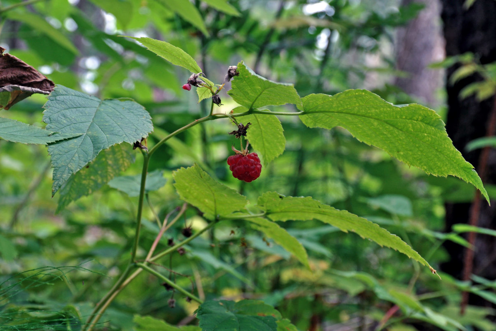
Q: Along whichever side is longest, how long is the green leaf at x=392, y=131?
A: 7.9 cm
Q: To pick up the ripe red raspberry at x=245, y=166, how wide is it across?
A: 1.3 cm
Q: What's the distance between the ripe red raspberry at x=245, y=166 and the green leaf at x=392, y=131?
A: 6.4 cm
